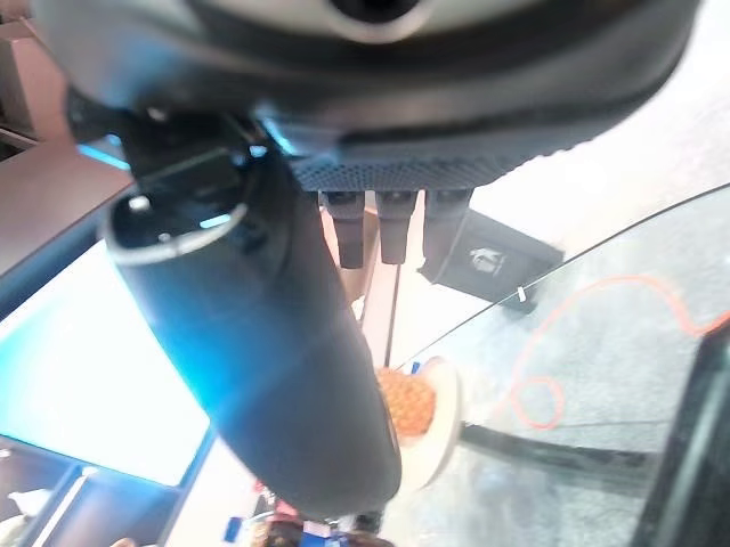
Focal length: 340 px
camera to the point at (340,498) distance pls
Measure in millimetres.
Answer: 86 mm.
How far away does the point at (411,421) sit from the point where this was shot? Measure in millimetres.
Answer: Estimated at 453 mm.
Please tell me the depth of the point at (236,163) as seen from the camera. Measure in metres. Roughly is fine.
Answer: Roughly 0.05 m from the viewpoint.
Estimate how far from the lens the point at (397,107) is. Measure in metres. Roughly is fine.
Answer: It's 0.05 m away.
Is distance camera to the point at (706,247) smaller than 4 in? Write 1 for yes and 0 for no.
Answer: 0
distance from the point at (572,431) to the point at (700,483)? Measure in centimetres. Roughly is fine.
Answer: ~12 cm
